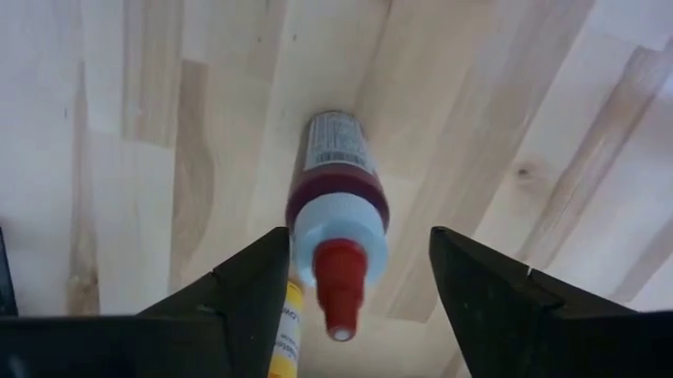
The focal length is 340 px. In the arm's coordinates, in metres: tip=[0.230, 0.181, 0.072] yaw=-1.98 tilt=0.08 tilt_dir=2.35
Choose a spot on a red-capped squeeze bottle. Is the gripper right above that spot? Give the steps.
Red-capped squeeze bottle: at (338, 213)
Spot straight below the gripper: (368, 248)
Gap right in the image ≈ -0.009 m
Gap up in the image ≈ 0.019 m
Image right, in the arm's axes = (cos(yaw), sin(yaw)) = (cos(-1.98), sin(-1.98)) = (-0.398, -0.917)
Image up, in the arm's axes = (-sin(yaw), cos(yaw)) = (0.917, -0.398)
Move = gap right * image right + gap up * image up = -0.009 * (-0.398, -0.917) + 0.019 * (0.917, -0.398) = (0.021, 0.001) m
Goal = tip + move = (0.230, 0.181) + (0.021, 0.001) = (0.251, 0.182) m
Distance to move = sqrt(0.021^2 + 0.001^2) = 0.021 m
Lined up (within 0.02 m)? 0.021 >= 0.02, so no
